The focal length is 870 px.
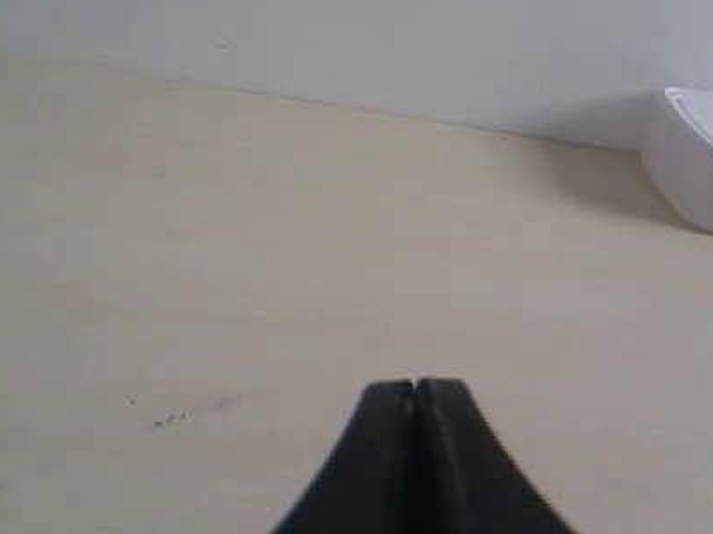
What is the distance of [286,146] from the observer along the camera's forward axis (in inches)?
24.31

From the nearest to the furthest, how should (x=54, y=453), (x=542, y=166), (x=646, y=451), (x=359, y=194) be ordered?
(x=54, y=453)
(x=646, y=451)
(x=359, y=194)
(x=542, y=166)

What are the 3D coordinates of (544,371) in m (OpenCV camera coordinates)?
(0.098, 0.054, 0.456)

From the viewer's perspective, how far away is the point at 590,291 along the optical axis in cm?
52.8

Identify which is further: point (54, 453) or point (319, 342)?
point (319, 342)

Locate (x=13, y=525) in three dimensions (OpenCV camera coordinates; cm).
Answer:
(-12.2, 9.2, 33.0)

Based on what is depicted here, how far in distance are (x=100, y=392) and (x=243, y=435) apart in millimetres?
65

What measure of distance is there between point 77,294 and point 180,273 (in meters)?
0.05

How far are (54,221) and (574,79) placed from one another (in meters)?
0.41

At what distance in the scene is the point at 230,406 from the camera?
396mm

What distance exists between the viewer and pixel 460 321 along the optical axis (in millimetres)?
479

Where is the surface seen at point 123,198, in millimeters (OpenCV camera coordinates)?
(-136, -41, 523)

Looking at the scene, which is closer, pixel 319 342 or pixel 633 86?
pixel 319 342

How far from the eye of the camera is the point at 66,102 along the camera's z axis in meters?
0.61

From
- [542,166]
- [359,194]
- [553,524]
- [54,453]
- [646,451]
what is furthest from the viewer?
[542,166]

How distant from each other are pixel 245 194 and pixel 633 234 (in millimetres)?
267

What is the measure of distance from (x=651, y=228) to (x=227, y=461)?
372 mm

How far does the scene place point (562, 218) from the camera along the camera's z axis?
600 millimetres

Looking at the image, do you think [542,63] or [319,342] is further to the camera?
[542,63]

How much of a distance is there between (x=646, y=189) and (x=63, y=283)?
1.419 feet

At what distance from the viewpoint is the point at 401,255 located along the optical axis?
20.66 inches

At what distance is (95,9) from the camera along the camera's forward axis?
0.64 meters

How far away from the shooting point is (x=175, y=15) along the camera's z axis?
646 mm
